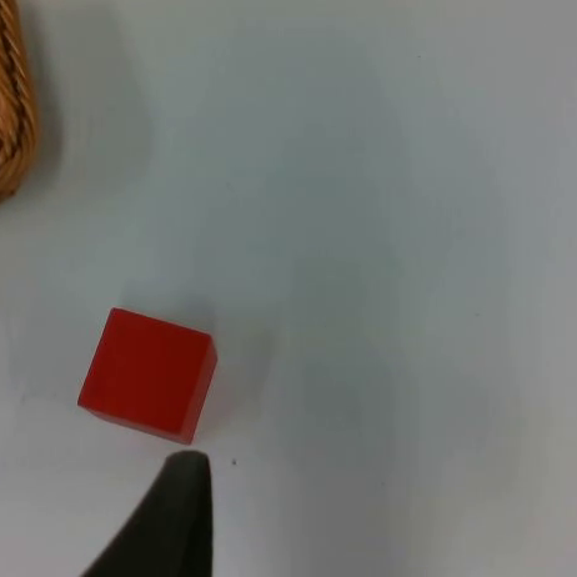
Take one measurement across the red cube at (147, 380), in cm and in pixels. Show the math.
Actual span ~ 5.1 cm
Edge pixels: (133, 427), (166, 321)
Span in pixels = sqrt((166 - 133)**2 + (427 - 321)**2) = 111 px
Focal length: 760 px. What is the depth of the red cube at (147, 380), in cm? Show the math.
Distance from the camera = focal length * actual span / span in pixels = 760 * 5.1 / 111 = 34.9 cm
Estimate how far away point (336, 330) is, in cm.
40.2
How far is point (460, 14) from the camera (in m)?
0.46
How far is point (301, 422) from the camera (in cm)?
38.7
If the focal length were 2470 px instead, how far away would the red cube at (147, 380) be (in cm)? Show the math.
Distance from the camera = focal length * actual span / span in pixels = 2470 * 5.1 / 111 = 113.5 cm
